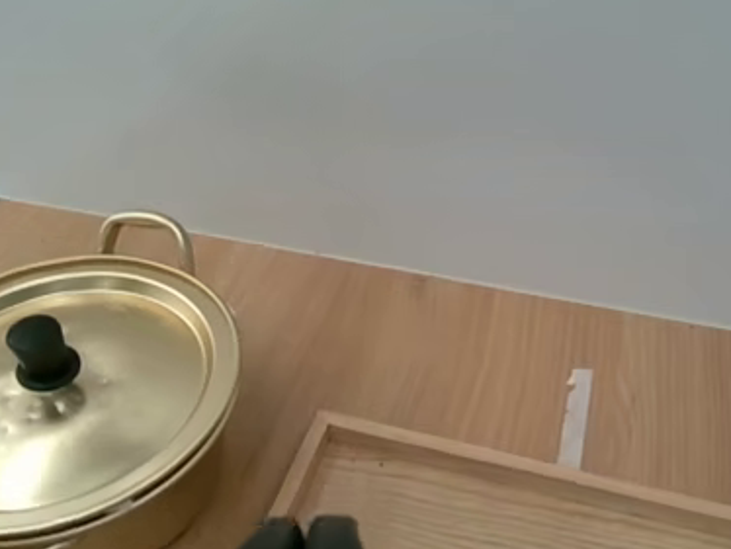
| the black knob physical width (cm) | 2.2 |
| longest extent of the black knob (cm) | 3.4 |
